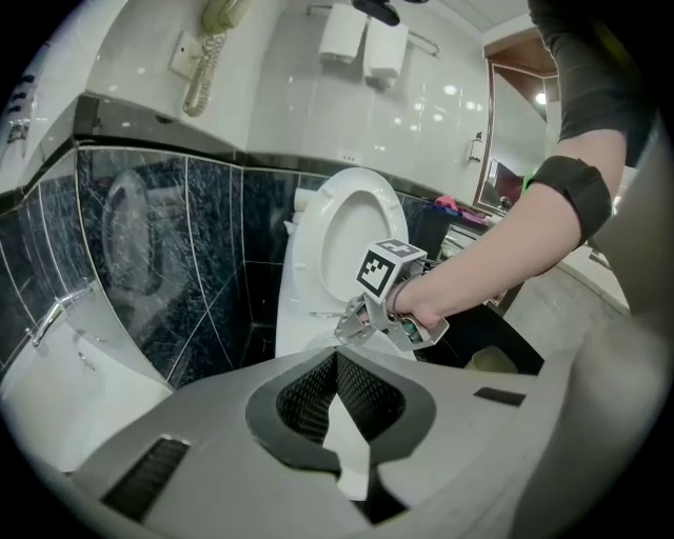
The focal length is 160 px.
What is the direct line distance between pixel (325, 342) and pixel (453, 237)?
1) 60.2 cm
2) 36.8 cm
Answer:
1)
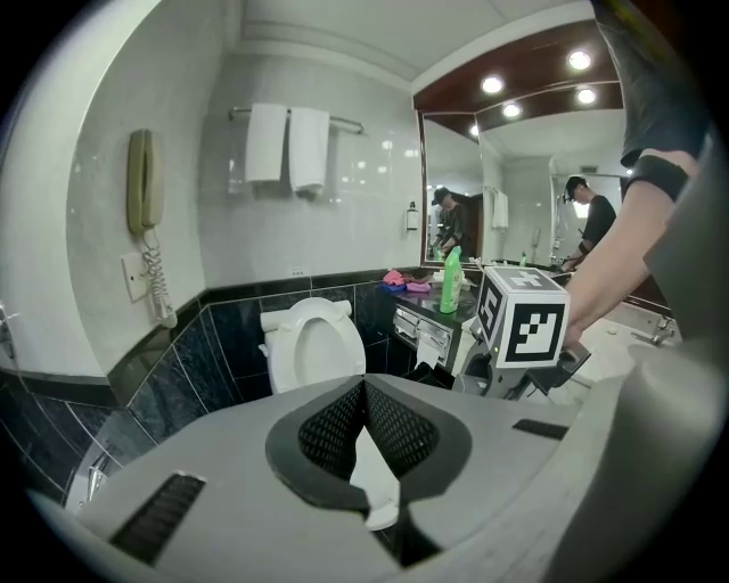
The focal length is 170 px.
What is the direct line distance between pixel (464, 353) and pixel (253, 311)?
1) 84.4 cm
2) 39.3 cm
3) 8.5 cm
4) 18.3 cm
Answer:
1)
